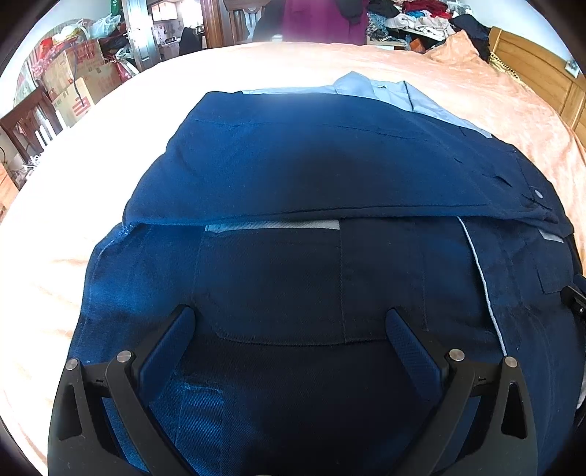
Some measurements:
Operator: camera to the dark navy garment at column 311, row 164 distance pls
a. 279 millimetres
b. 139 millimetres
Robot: b
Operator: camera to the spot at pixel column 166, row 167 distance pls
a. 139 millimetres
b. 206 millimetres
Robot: a
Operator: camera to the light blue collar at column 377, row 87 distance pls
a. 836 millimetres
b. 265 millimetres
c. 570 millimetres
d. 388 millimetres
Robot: b
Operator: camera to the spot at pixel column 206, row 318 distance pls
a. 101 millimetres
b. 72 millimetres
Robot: a
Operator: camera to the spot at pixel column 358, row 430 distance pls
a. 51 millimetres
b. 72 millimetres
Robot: b
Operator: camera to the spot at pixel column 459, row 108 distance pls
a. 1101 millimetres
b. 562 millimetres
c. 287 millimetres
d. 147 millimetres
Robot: c
